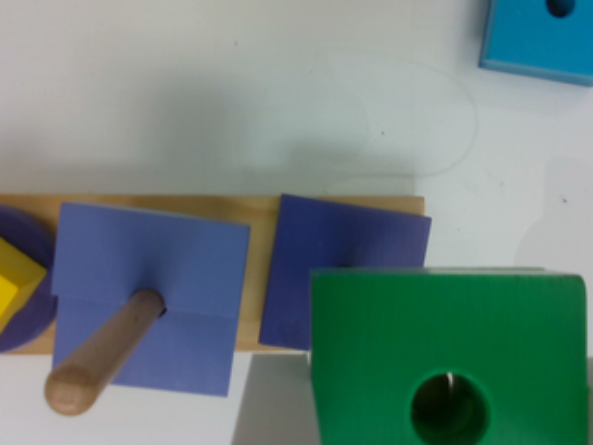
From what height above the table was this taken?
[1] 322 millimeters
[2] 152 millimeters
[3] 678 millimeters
[1] 322 millimeters
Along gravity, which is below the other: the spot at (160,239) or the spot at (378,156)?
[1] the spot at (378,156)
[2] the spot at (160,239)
[1] the spot at (378,156)
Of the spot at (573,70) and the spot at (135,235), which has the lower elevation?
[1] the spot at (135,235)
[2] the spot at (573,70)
[2] the spot at (573,70)
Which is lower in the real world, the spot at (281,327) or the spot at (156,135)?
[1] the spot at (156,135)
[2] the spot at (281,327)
[1] the spot at (156,135)
